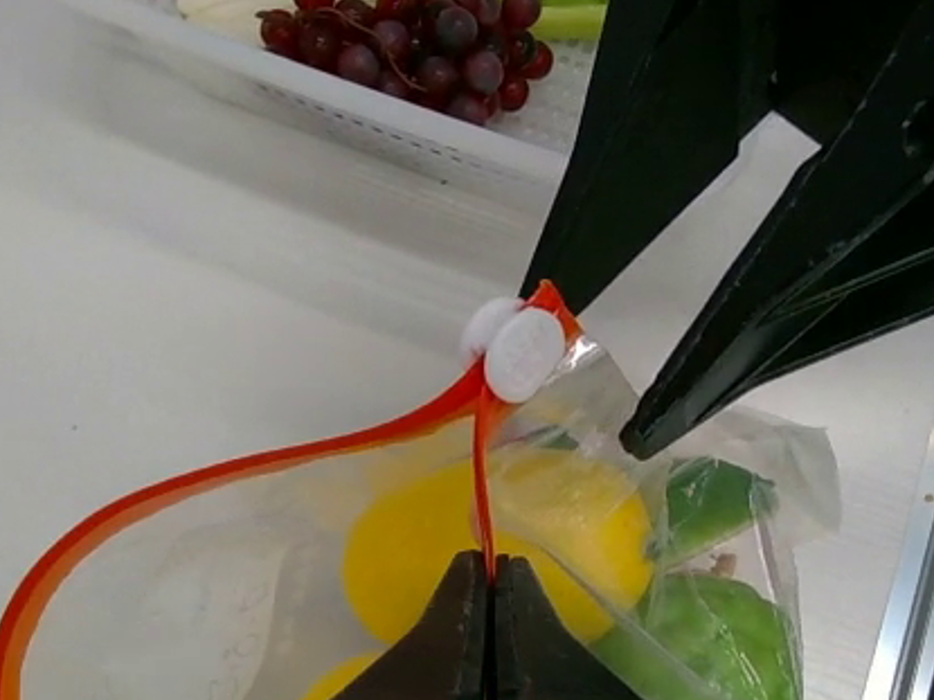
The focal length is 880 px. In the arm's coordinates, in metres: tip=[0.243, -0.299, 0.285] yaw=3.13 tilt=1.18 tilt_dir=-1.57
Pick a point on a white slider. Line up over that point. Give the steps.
White slider: at (509, 347)
Going straight down, the gripper lands at: (514, 693)
Gap right in the image: about 0.002 m
Gap up in the image: about 0.035 m
Image right, in the arm's axes = (cos(yaw), sin(yaw)) = (cos(3.13), sin(3.13)) = (-1.000, 0.012)
Image up, in the arm's axes = (-sin(yaw), cos(yaw)) = (-0.012, -1.000)
Move = gap right * image right + gap up * image up = 0.002 * (-1.000, 0.012) + 0.035 * (-0.012, -1.000) = (-0.002, -0.035) m
Goal = tip + move = (0.243, -0.299) + (-0.002, -0.035) = (0.241, -0.334) m
Length of the move = sqrt((-0.002)^2 + (-0.035)^2) = 0.035 m
Lined up before the move (within 0.02 m)? 0.035 >= 0.02, so no
